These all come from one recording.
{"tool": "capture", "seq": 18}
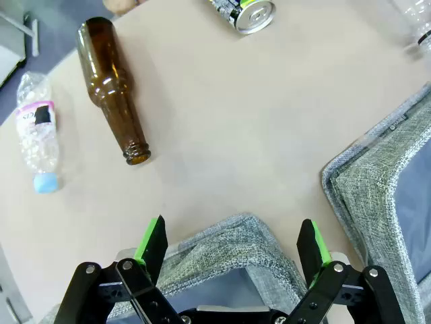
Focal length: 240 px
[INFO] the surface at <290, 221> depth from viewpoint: 0.236 m.
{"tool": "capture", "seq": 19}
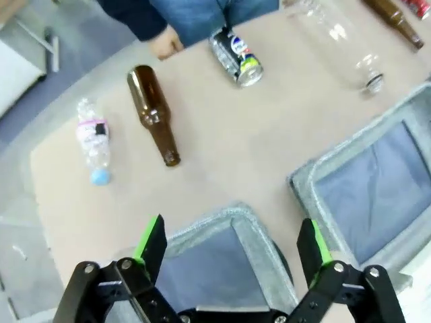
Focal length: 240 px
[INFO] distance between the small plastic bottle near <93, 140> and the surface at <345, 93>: 0.442 m.
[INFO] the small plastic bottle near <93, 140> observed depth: 0.399 m.
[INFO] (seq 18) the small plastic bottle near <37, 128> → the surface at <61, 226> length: 0.123 m.
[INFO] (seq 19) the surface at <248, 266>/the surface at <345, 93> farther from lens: The surface at <345, 93>.
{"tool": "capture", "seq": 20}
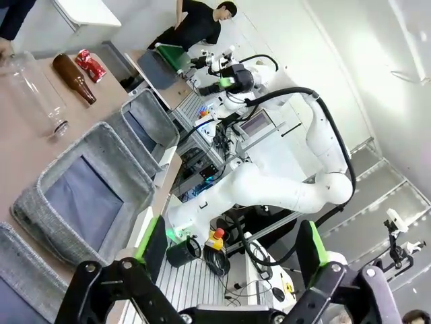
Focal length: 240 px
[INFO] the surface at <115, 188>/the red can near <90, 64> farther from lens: The red can near <90, 64>.
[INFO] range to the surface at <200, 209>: 0.797 m.
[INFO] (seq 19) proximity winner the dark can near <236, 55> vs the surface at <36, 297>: The dark can near <236, 55>.
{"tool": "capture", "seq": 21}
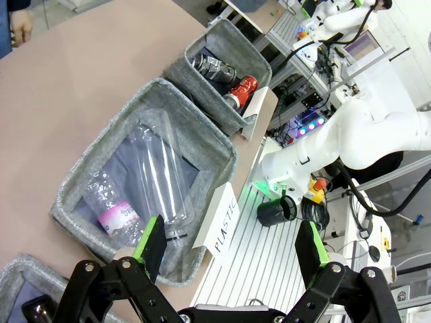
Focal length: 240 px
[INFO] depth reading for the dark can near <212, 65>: 0.516 m.
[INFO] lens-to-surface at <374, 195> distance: 1.753 m.
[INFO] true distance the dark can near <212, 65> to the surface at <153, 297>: 0.515 m.
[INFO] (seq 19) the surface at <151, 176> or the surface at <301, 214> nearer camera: The surface at <301, 214>.
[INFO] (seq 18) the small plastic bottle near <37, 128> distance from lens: 0.247 m.
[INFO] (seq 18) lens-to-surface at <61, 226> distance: 0.249 m.
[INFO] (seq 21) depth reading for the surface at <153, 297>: 0.082 m.
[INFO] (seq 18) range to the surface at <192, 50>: 0.272 m.
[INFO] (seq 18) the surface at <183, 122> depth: 0.260 m.
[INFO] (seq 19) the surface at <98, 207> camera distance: 0.395 m.
